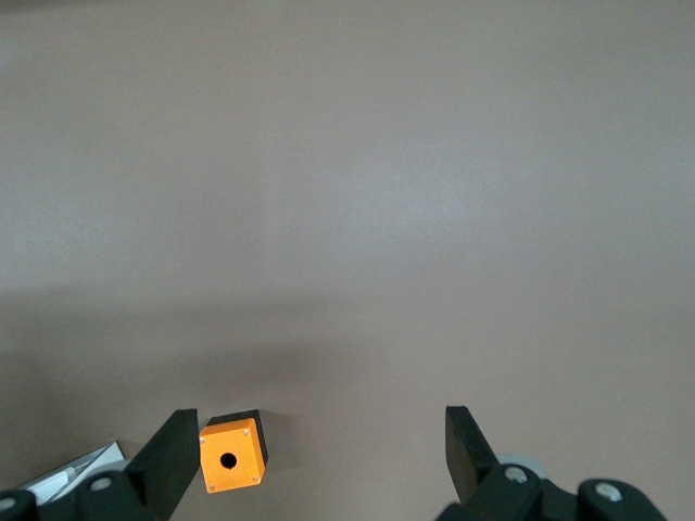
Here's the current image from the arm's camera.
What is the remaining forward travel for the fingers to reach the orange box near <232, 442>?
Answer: Looks like 36.1 cm.
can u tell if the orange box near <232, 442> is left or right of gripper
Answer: It's left for the orange box near <232, 442>.
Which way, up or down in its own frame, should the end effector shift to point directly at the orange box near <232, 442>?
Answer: Move the gripper down.
